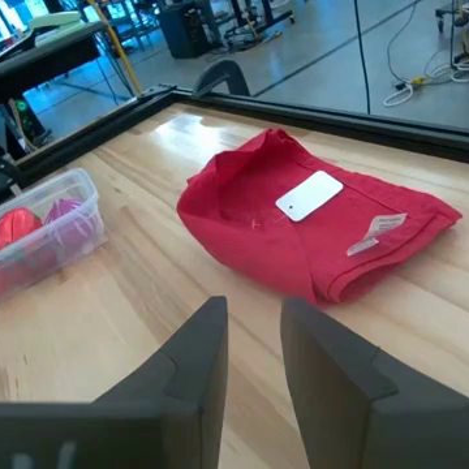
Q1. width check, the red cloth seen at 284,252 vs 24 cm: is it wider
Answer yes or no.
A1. no

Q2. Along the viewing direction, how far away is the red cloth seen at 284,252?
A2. ~291 mm

